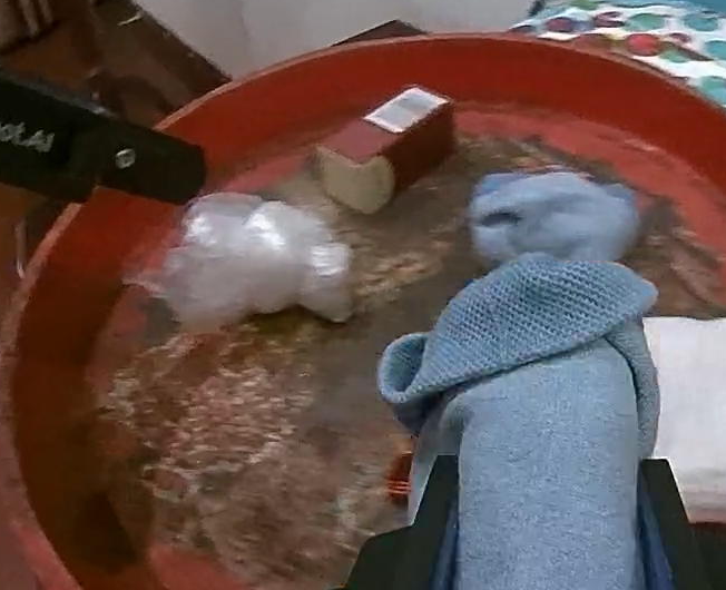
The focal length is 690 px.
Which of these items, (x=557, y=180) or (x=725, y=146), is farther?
(x=725, y=146)

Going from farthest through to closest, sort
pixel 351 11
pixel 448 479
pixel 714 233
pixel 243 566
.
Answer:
pixel 351 11, pixel 714 233, pixel 243 566, pixel 448 479

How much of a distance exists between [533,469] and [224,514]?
0.489 ft

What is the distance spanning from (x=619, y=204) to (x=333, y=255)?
0.11m

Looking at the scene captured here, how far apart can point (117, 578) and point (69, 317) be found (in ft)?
0.38

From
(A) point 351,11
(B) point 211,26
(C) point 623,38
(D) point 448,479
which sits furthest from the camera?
(B) point 211,26

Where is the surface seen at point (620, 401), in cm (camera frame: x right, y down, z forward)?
(4.1, 1.7, 10.3)

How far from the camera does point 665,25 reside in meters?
0.35

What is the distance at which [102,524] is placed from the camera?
21.9 cm

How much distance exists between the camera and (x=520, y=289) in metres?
0.12

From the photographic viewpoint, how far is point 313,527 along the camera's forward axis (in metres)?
0.21

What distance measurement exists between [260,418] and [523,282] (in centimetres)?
15.1

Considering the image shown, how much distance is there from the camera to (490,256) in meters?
0.24

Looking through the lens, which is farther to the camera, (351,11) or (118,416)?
(351,11)

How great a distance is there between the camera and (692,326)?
7.40 inches

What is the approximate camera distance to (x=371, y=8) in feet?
2.75

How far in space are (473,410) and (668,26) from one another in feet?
1.11

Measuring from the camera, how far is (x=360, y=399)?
0.793 feet

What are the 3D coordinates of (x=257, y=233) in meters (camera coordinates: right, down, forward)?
(-0.040, -0.022, 0.252)

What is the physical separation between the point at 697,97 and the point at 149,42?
191.4 cm

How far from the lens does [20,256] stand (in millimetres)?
598

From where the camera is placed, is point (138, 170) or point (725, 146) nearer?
point (138, 170)

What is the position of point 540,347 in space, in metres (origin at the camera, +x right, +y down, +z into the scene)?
(0.029, 0.009, 0.110)
